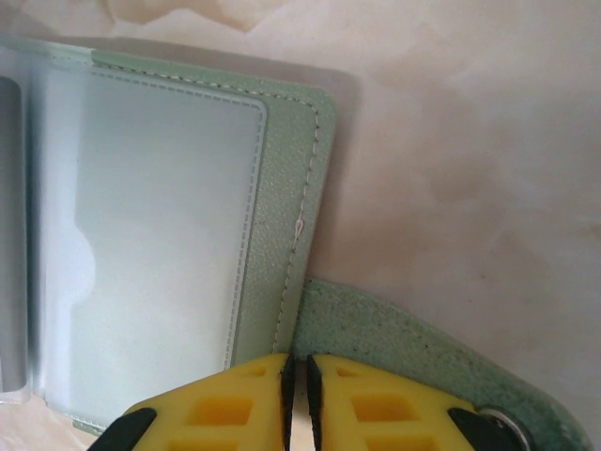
Query: Can you tell how far the point at <459, 93> is from the camera in centimeters?
Result: 7.1 centimeters
Query: is the point at <410, 365> closer than 4.5 centimeters to the camera
Result: no
Query: Between the point at <568, 15> and the point at <115, 338>, which is further from where the shot was taken?
Result: the point at <115, 338>
Query: Can you measure the point at <115, 338> to the point at <232, 22> in centimeters?
Result: 8.4 centimeters
Query: From this vantage point, how far off is the point at <583, 390> in centimeters?
Result: 7.7 centimeters
Query: Find the depth of the point at <195, 22>. Report lengths in centimeters.
Result: 8.2 centimeters
Query: distance camera the point at <232, 22>
Report lengths in centimeters.
Result: 8.0 centimeters
